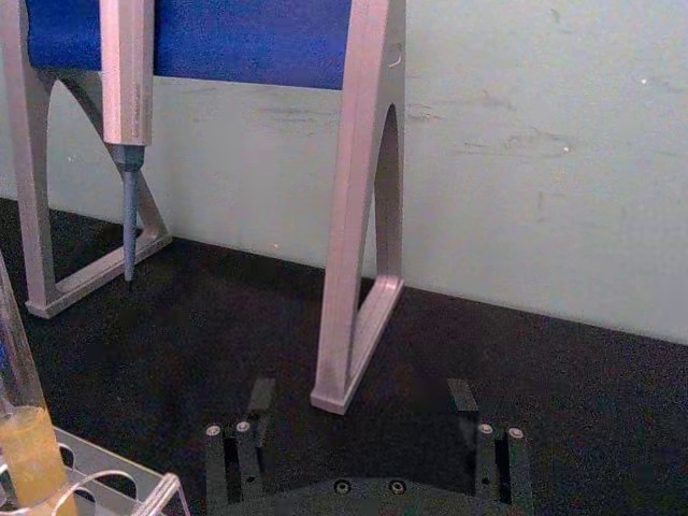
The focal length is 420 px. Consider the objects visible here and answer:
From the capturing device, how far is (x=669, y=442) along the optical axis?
276 mm

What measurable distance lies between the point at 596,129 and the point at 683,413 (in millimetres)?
213

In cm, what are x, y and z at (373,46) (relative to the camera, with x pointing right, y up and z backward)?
(1.7, 11.1, -22.2)

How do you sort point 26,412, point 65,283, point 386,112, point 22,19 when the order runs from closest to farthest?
point 26,412
point 386,112
point 22,19
point 65,283

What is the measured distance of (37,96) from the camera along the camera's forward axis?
325mm

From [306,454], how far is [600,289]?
0.940 feet

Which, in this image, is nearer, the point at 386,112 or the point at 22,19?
the point at 386,112

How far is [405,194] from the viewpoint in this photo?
0.39 metres

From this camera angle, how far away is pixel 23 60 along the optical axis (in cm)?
31.2

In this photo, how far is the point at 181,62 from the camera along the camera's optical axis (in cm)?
27.0

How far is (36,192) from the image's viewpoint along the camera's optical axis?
341 mm

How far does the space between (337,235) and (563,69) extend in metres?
0.21

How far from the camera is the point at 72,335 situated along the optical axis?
13.97 inches

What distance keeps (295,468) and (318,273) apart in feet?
0.71

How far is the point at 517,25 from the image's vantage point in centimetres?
30.1

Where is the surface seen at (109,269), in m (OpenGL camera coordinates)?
(-0.234, -0.011, -0.424)

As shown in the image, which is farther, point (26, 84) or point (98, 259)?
point (98, 259)

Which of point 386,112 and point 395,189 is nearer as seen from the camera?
point 386,112

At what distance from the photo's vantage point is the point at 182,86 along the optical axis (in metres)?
0.42

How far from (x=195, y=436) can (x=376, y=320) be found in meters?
0.16

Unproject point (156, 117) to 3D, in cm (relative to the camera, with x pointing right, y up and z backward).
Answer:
(-19.8, 15.1, -45.0)

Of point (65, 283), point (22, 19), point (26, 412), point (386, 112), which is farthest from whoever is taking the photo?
point (65, 283)

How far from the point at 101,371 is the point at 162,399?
6.1 centimetres
